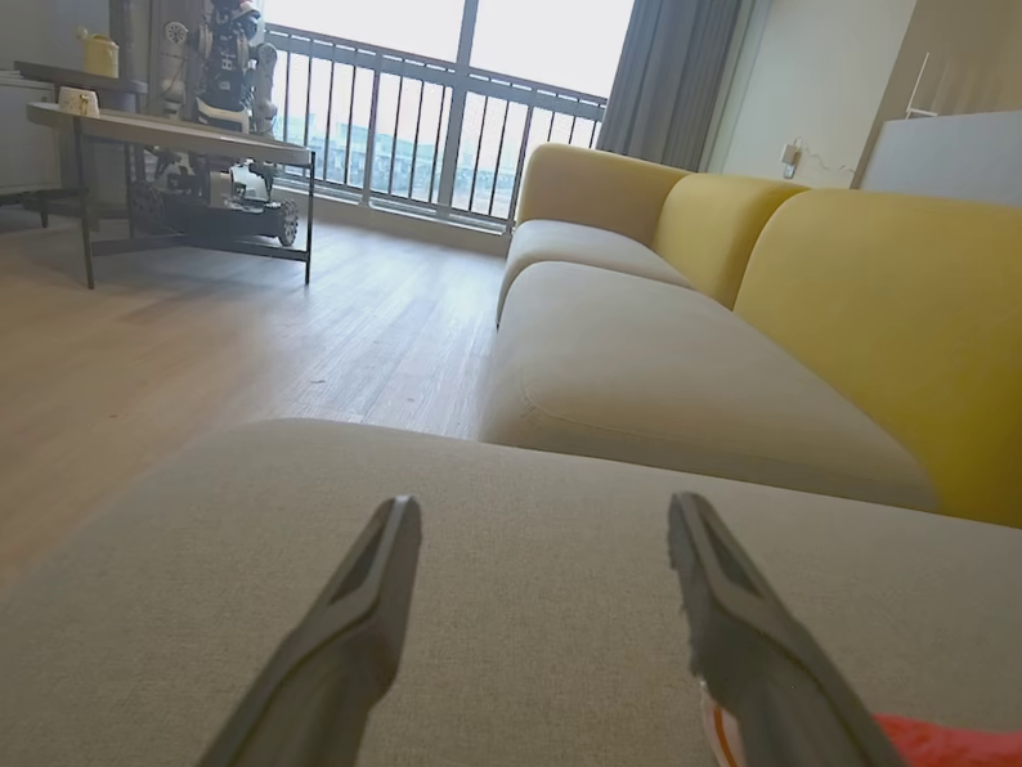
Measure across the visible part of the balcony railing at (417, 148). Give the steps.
Physical size ~ 85.3 cm
Edges: (405, 208), (437, 60)
Size in the image = sqrt((437 - 405)**2 + (208 - 60)**2) = 151 px
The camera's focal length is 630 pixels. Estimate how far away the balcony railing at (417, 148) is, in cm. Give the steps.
Depth = focal length * physical size / size in the image = 630 * 85.3 / 151 = 355.9 cm
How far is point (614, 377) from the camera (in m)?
0.791
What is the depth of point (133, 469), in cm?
102.9
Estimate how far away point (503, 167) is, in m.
3.850
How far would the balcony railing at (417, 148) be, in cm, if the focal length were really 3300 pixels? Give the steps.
Depth = focal length * physical size / size in the image = 3300 * 85.3 / 151 = 1864.2 cm
